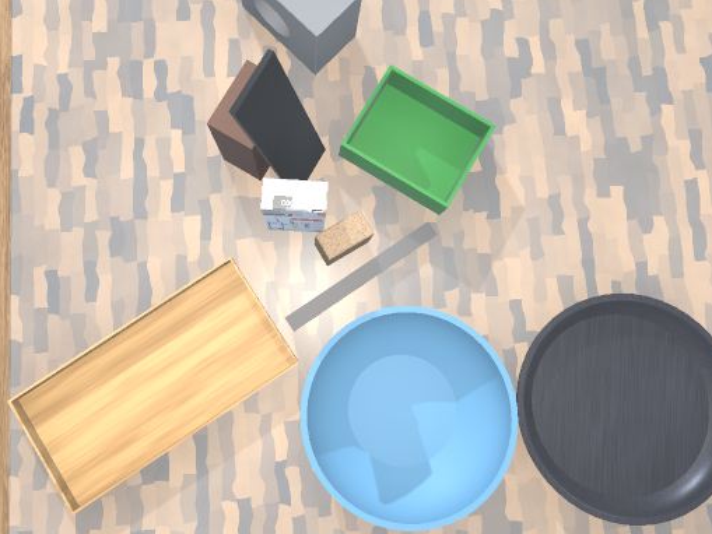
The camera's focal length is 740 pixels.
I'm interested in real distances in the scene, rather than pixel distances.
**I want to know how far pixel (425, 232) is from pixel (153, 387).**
22.1cm

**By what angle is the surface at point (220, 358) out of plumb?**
90°

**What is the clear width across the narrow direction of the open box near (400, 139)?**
6.3cm

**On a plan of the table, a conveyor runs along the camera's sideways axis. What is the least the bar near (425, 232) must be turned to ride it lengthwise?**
34°

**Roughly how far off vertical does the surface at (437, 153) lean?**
90°

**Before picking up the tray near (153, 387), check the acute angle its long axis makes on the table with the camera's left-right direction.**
34°

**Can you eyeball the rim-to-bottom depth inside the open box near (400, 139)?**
3.0cm

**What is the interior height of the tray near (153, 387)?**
1.4cm

